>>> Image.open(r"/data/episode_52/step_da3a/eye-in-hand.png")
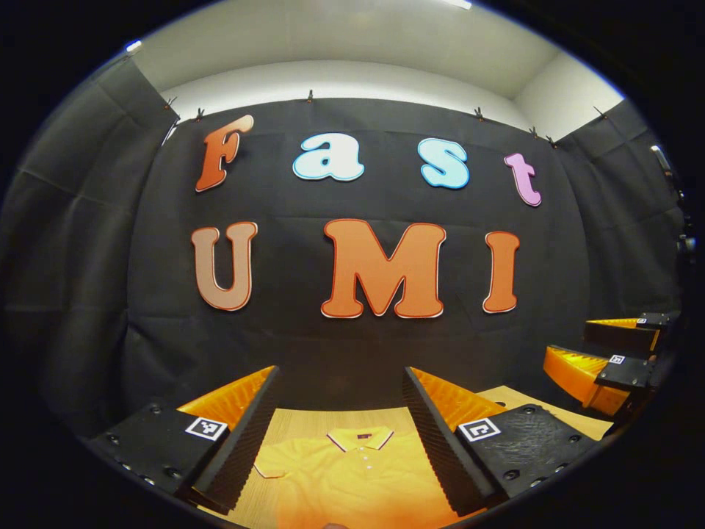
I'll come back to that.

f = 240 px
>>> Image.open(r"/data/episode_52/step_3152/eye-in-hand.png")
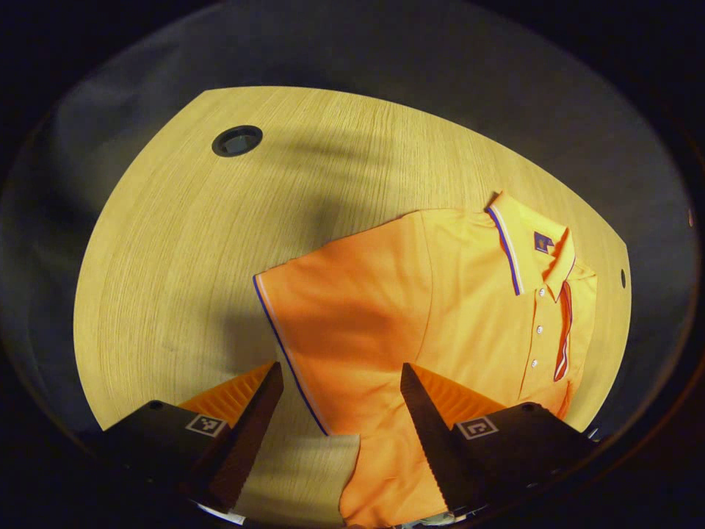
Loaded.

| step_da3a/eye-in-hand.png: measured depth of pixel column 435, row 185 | 75.0 cm |
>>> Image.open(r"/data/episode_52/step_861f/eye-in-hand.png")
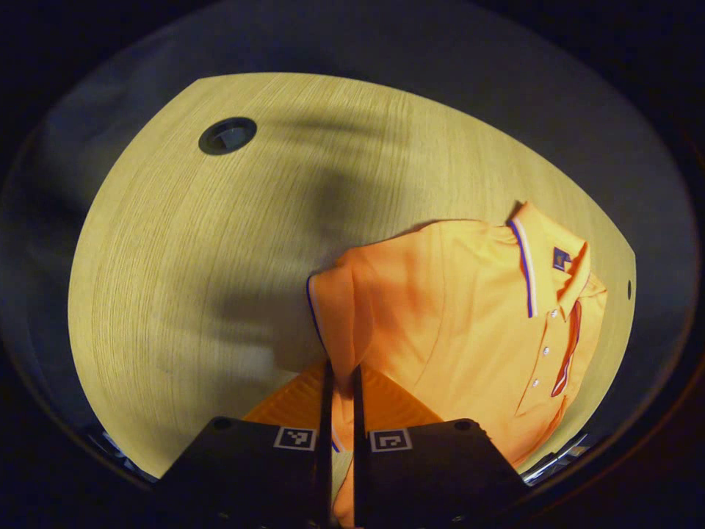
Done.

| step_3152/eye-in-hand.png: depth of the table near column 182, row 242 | 16.2 cm |
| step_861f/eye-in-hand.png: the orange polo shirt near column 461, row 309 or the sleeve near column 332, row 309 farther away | the orange polo shirt |
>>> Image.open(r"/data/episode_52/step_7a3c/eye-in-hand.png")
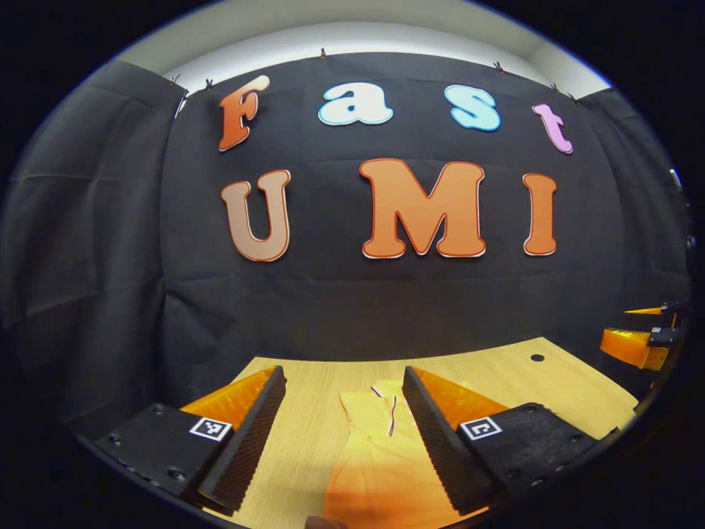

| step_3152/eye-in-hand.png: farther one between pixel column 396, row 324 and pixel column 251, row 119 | pixel column 251, row 119 |
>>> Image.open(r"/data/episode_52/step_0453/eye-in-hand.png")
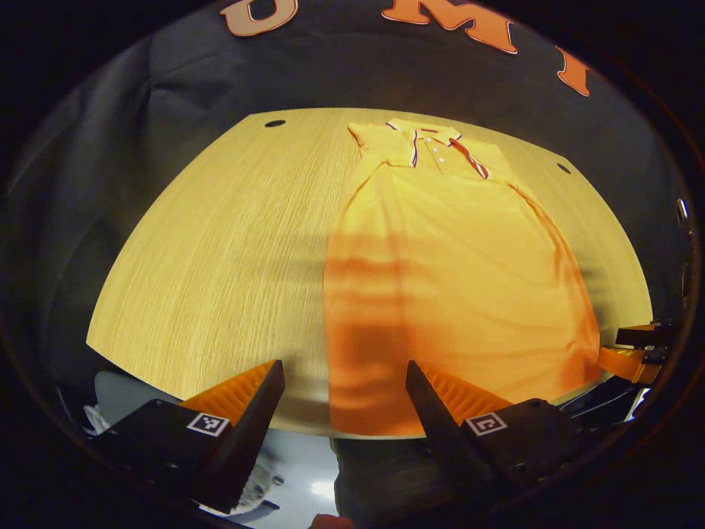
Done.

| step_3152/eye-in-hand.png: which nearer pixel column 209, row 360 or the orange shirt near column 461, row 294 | pixel column 209, row 360 |
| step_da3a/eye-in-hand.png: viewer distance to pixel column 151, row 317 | 61.2 cm |
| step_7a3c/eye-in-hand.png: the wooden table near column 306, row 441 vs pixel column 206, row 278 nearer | the wooden table near column 306, row 441 |
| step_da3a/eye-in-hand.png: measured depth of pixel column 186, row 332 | 63.5 cm |
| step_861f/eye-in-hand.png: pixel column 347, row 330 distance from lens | 14.6 cm |
